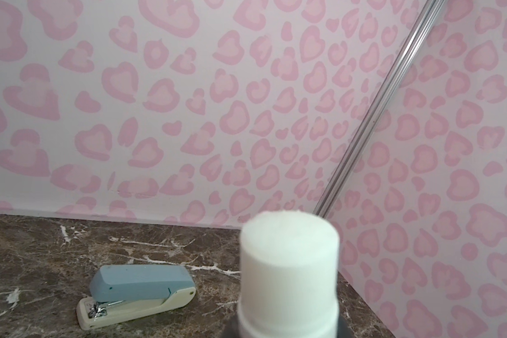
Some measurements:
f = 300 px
the stapler real width: 7.5 cm
the stapler at <135, 291> distance from the white glue stick at <288, 253>: 41.5 cm
farthest of the stapler and the white glue stick: the stapler
